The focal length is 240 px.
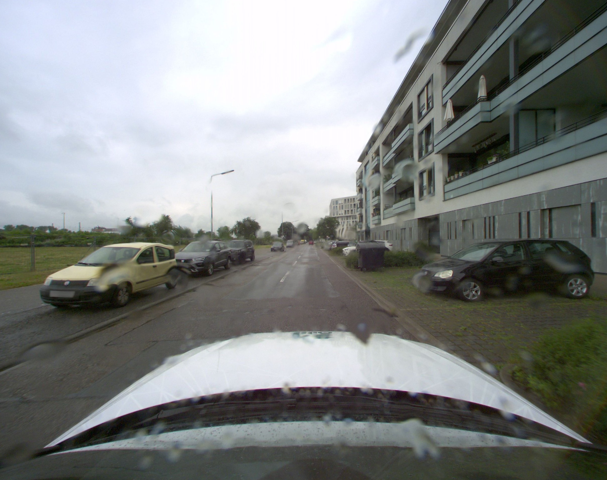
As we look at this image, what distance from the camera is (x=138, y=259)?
6.79m

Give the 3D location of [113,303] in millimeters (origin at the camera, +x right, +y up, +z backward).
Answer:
(-4523, -1503, -5907)

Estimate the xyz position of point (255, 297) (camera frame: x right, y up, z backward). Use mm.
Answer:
(-1376, -1635, -7063)

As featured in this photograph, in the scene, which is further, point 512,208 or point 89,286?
point 512,208

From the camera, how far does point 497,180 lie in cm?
1280

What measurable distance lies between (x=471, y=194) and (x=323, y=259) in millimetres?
12330

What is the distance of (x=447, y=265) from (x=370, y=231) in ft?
115

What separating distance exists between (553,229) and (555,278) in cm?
611

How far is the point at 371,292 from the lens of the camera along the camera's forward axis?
302 inches

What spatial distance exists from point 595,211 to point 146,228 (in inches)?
3201

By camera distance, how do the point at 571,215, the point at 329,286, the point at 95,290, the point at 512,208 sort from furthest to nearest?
the point at 512,208 → the point at 571,215 → the point at 329,286 → the point at 95,290

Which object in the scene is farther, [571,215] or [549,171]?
[549,171]

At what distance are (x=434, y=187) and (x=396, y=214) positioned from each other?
7577 millimetres

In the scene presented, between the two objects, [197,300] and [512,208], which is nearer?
[197,300]

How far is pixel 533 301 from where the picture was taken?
577 centimetres

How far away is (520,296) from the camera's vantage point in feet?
20.8

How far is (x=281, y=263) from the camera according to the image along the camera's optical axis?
17.9 m

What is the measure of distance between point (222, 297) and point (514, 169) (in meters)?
14.5

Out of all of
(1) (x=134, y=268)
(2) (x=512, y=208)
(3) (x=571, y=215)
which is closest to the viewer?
(1) (x=134, y=268)

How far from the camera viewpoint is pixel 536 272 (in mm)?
5648

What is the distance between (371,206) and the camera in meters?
39.6

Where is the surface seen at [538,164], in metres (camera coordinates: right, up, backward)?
(10.42, 3.29, -10.45)

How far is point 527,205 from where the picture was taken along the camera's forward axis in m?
10.9
